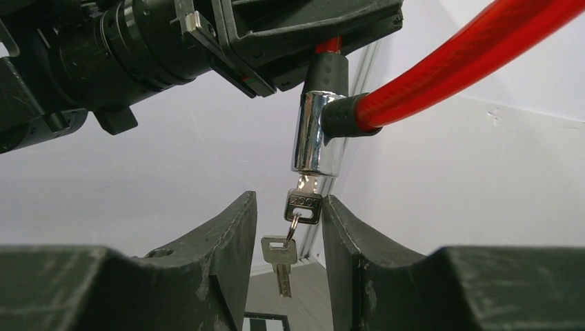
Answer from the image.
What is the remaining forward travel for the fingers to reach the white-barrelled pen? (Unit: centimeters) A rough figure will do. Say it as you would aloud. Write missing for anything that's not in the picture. missing
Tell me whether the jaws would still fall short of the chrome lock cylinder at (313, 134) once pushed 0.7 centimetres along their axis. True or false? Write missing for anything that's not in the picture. true
